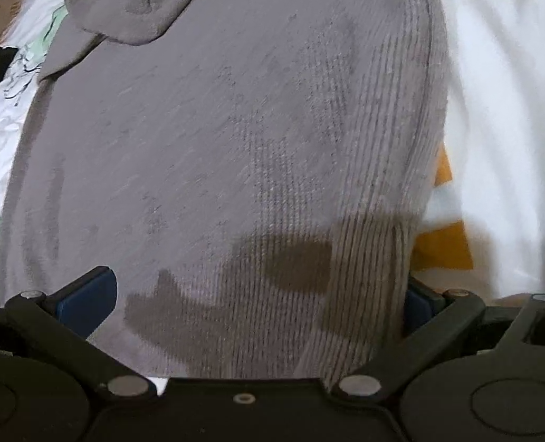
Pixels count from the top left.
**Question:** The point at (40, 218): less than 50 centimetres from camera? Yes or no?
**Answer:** Yes.

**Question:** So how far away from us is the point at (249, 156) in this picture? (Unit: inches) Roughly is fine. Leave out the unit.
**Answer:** 7

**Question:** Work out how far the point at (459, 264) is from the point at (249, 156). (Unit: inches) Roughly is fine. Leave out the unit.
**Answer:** 4

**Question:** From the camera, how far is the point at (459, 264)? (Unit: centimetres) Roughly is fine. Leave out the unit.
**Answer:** 12

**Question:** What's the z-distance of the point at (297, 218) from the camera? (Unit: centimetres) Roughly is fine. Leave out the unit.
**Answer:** 16

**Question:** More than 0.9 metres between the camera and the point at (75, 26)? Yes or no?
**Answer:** No.

